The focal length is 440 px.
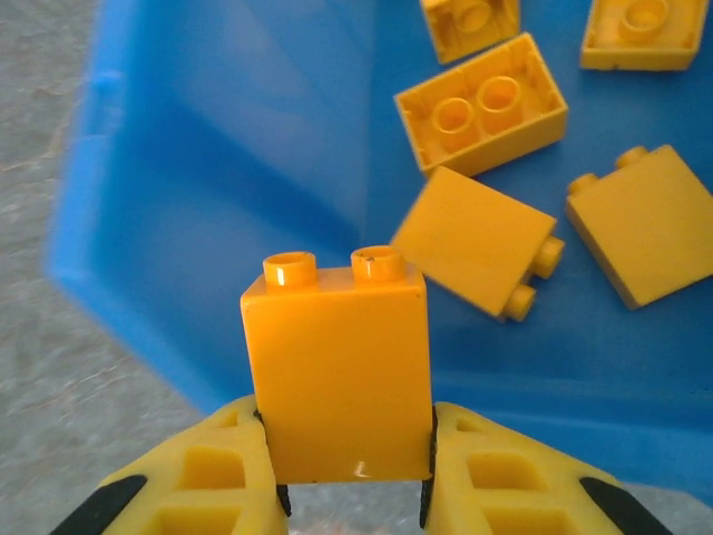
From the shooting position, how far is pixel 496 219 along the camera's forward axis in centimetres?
12.5

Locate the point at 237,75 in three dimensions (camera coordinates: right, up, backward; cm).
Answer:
(-3.0, 4.6, -10.6)

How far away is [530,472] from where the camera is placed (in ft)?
0.214

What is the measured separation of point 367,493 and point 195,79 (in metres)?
0.144

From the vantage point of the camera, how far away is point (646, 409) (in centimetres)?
12.7

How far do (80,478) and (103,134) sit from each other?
203 mm

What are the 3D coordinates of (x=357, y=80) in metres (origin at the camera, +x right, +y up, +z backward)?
(-0.002, 0.073, -0.172)

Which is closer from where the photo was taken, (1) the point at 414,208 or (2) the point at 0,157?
(1) the point at 414,208

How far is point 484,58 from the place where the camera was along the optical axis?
14.3 cm

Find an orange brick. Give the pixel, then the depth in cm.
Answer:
(340,368), 7.6 cm

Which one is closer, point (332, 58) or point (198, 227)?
point (198, 227)

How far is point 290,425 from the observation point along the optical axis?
8.0cm

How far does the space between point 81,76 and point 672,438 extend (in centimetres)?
34.8

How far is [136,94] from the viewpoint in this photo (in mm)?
81

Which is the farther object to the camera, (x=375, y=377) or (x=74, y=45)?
(x=74, y=45)

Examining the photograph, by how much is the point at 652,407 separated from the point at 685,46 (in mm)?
112

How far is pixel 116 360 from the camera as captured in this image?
21.6 cm

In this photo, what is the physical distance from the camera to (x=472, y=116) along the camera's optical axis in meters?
0.144
